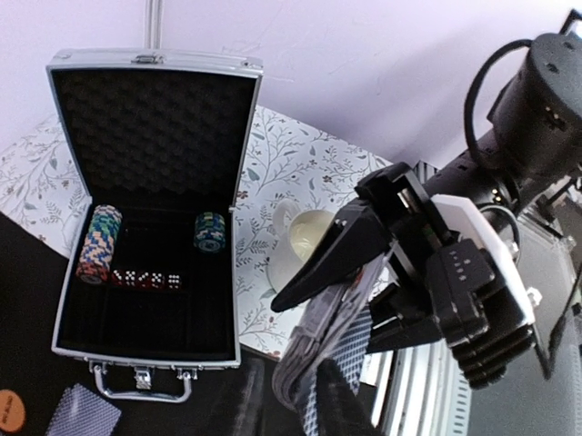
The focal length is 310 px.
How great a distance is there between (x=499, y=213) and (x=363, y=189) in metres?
0.082

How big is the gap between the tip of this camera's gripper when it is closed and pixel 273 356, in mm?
264

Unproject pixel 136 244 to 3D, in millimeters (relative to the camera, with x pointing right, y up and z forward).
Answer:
(-193, -39, 361)

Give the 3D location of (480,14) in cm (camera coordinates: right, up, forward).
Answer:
(36.2, 37.6, 42.3)

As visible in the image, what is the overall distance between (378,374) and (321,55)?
59.5 cm

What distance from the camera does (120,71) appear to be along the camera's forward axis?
0.229m

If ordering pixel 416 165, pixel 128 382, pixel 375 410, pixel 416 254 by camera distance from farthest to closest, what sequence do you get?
pixel 416 165 → pixel 375 410 → pixel 128 382 → pixel 416 254

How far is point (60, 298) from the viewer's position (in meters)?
0.296

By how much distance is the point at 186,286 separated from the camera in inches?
13.56

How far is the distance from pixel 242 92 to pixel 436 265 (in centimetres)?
23.6

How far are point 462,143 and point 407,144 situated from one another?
13.1 cm

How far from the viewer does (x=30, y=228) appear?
1.098ft

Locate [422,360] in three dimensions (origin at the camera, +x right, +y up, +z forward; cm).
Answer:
(18.4, -20.1, 36.8)

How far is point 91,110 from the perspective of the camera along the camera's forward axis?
263 millimetres

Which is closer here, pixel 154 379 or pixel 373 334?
pixel 373 334

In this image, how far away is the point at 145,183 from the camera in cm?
36.8

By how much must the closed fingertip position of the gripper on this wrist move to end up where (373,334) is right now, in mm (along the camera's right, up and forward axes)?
(47, -15, 66)

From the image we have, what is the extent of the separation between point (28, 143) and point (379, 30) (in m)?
0.706

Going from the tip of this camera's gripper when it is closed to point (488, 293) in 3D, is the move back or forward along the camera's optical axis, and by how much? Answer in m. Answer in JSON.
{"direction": "back", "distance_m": 0.018}

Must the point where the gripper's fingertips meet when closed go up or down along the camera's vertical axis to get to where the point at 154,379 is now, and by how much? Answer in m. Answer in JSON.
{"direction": "down", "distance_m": 0.123}

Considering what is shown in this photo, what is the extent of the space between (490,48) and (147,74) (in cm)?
60.2

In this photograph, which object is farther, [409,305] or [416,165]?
[416,165]

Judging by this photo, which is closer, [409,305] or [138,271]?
[409,305]

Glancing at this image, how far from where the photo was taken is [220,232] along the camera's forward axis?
37.4 cm

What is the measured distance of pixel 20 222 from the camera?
1.098 ft

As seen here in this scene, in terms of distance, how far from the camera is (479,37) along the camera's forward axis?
0.453 m

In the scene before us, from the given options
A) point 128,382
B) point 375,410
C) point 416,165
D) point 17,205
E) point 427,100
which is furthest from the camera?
point 416,165
